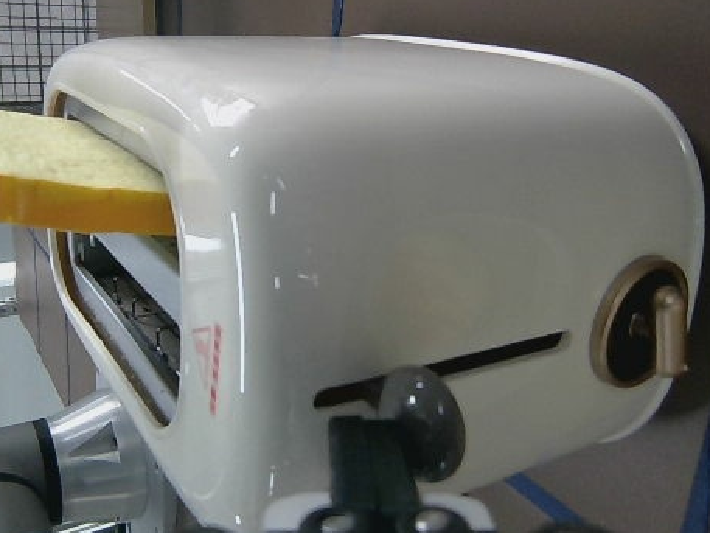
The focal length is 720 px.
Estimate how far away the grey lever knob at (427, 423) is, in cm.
14.6
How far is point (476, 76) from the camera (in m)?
0.206
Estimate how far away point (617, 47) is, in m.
0.253
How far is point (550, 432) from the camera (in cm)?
19.9
